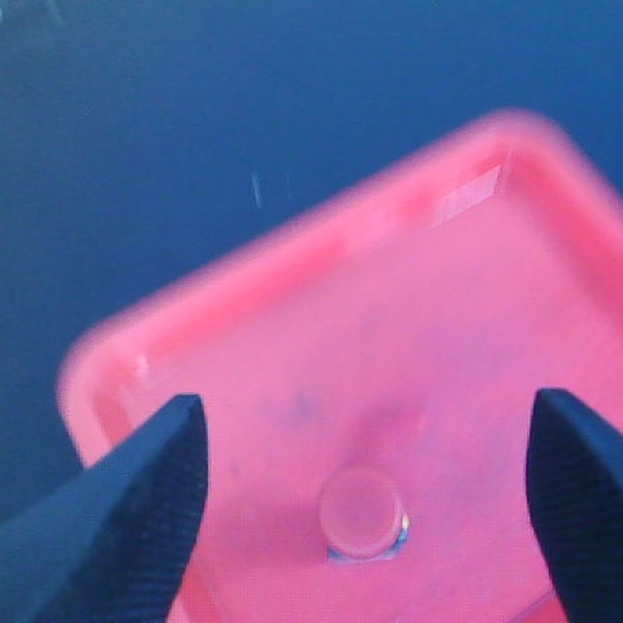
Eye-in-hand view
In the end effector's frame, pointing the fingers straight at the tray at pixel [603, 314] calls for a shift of 149 millimeters right and 109 millimeters down.
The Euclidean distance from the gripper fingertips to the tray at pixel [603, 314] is 337 millimeters.
